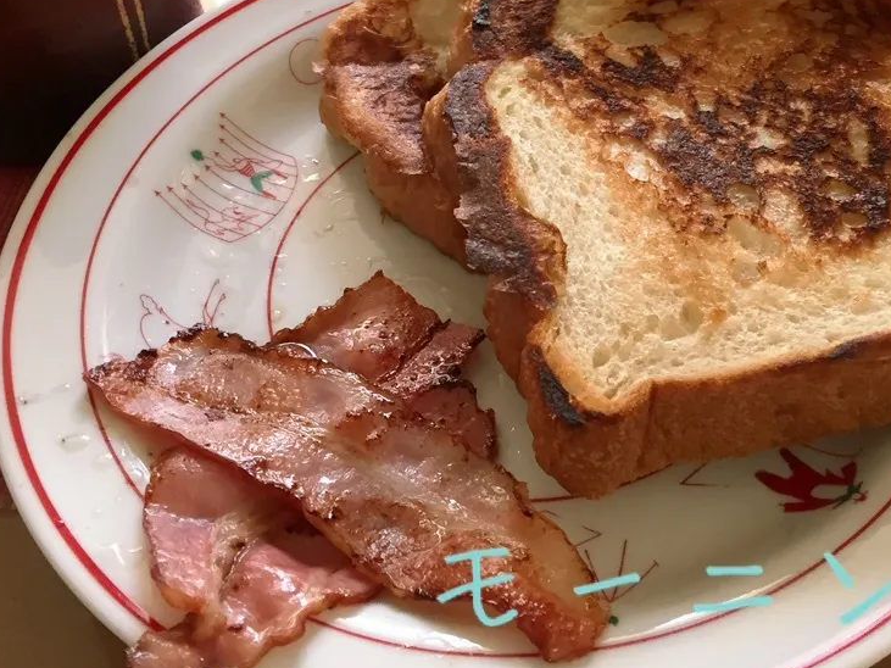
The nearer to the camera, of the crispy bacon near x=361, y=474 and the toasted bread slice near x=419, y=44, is the crispy bacon.
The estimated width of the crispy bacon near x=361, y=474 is 3 centimeters.
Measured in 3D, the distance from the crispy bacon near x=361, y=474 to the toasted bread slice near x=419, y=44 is 12 centimeters.
